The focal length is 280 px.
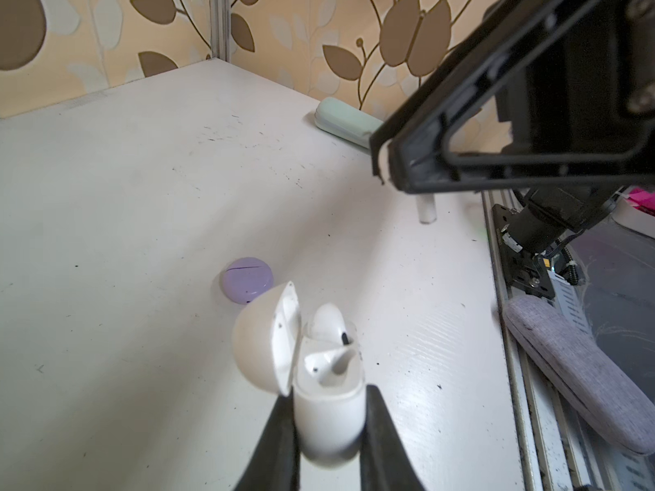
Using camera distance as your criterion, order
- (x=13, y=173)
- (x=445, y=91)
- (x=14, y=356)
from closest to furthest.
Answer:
1. (x=445, y=91)
2. (x=14, y=356)
3. (x=13, y=173)

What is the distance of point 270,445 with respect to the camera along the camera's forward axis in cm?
6.8

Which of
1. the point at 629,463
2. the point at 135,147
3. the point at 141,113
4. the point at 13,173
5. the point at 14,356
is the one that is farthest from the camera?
the point at 141,113

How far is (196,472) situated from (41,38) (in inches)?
22.97

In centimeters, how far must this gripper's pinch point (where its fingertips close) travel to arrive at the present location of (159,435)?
17.8

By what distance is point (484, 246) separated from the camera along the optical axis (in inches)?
17.54

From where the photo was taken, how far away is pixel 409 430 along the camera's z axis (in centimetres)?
23.9

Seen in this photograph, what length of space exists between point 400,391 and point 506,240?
0.319 m

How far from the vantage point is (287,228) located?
367mm

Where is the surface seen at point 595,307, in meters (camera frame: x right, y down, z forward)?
(0.399, 0.086, 0.403)

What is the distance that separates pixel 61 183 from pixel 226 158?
198mm

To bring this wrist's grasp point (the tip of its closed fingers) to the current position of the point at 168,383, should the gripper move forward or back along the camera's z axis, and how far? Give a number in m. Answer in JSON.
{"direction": "forward", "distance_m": 0.127}

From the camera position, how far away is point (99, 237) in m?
0.292

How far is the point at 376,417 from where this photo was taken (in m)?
0.077

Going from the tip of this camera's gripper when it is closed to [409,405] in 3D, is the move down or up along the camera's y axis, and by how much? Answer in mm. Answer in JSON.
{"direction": "down", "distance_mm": 88}

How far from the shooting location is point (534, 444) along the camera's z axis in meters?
0.255

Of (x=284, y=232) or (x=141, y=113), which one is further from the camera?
(x=141, y=113)

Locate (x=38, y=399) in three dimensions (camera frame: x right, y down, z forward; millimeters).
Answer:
(-204, 102, 197)

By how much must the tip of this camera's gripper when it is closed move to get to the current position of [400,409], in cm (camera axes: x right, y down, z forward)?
(6.6, 8.9, 15.4)

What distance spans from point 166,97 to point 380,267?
19.44 inches

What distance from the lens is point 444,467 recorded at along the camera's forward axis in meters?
0.227

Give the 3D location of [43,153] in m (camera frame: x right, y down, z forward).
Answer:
(-0.360, -0.109, 0.351)

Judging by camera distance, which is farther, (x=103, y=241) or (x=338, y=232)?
(x=338, y=232)

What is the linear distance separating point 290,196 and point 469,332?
291 millimetres

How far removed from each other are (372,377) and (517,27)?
0.257 m

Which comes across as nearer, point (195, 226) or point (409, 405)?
point (409, 405)

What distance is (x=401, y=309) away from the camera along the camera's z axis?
323 millimetres
